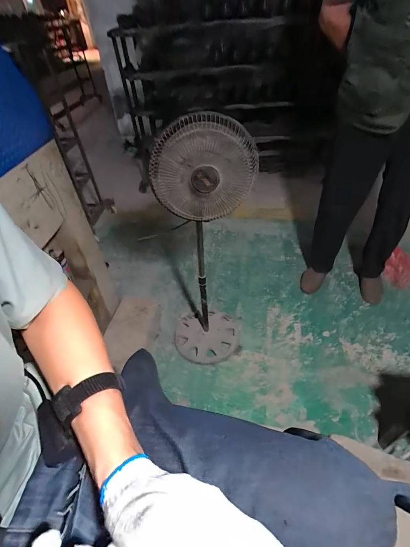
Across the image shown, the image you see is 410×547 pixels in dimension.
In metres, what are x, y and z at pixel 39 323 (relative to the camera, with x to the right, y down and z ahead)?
(-0.200, 0.061, 0.354)

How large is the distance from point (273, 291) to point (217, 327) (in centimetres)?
40.0

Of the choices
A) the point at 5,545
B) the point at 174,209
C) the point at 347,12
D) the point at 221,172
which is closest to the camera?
the point at 5,545

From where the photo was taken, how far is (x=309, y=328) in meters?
1.39

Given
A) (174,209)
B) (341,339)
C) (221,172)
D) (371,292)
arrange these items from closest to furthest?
(221,172) → (174,209) → (341,339) → (371,292)

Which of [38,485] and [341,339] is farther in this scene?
[341,339]

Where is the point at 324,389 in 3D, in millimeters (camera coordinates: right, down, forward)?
(484, 468, 1180)

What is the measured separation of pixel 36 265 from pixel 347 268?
5.430 feet

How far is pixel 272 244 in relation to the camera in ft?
6.18

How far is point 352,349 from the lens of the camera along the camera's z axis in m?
1.30

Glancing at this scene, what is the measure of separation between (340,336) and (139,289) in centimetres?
100.8

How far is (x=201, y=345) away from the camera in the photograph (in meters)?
1.32

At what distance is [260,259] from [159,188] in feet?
3.75

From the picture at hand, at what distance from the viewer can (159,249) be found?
187.0 centimetres

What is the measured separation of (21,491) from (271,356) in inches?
43.00

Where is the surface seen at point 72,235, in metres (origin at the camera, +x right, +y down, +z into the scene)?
(-0.470, -0.134, 1.035)

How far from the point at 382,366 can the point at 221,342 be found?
0.68m

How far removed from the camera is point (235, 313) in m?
1.45

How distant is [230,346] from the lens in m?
1.32

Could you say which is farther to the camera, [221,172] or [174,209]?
[174,209]

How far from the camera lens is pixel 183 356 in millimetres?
1297

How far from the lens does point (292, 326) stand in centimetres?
139.9

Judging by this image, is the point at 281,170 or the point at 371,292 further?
the point at 281,170
